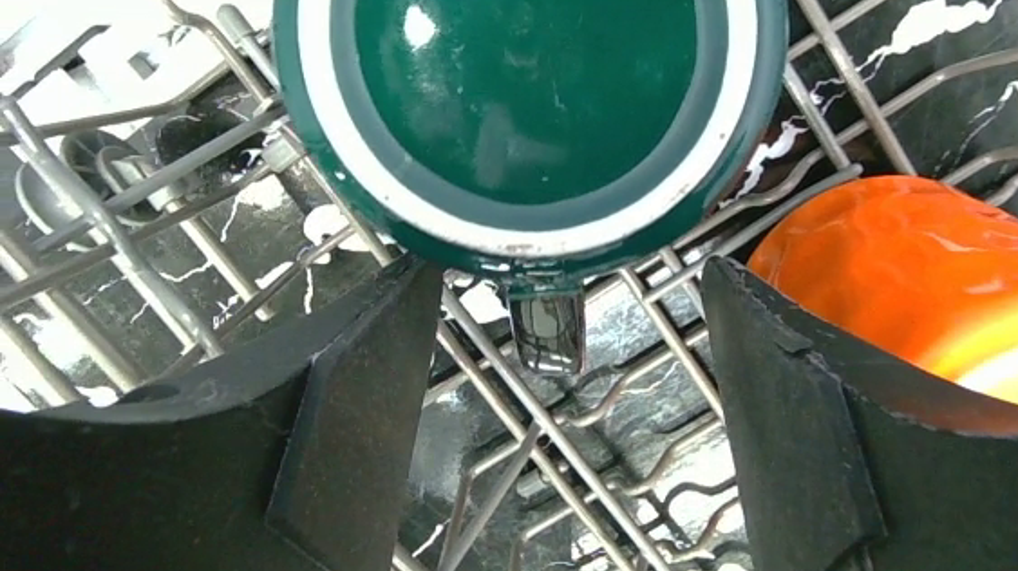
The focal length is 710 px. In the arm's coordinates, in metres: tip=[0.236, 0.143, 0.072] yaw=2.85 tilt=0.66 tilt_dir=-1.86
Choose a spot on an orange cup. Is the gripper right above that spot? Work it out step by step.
Orange cup: pixel (959, 297)
Where the gripper would land: (574, 206)
Error right in the image ≈ 0.072 m
Error up in the image ≈ 0.004 m
Image right, in the arm's axes = (cos(yaw), sin(yaw)) = (cos(2.85), sin(2.85)) = (-0.958, 0.287)
Image up, in the arm's axes = (-sin(yaw), cos(yaw)) = (-0.287, -0.958)
Move = error right · image right + error up · image up = 0.072 · (-0.958, 0.287) + 0.004 · (-0.287, -0.958) = (-0.070, 0.017) m
Goal = tip + move = (0.236, 0.143) + (-0.070, 0.017) = (0.166, 0.160) m
Length of the move = √((-0.070)² + 0.017²) = 0.072 m
Lined up (within 0.02 m)? 0.072 ≥ 0.02, so no
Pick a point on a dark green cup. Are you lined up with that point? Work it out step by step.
Dark green cup: pixel (534, 8)
Where the gripper would land: (574, 206)
Error right in the image ≈ -0.006 m
Error up in the image ≈ 0.054 m
Image right, in the arm's axes = (cos(yaw), sin(yaw)) = (cos(2.85), sin(2.85)) = (-0.958, 0.287)
Image up, in the arm's axes = (-sin(yaw), cos(yaw)) = (-0.287, -0.958)
Move = error right · image right + error up · image up = -0.006 · (-0.958, 0.287) + 0.054 · (-0.287, -0.958) = (-0.010, -0.053) m
Goal = tip + move = (0.236, 0.143) + (-0.010, -0.053) = (0.226, 0.090) m
Length of the move = √((-0.010)² + (-0.053)²) = 0.054 m
Lined up (within 0.02 m)? 0.054 ≥ 0.02, so no
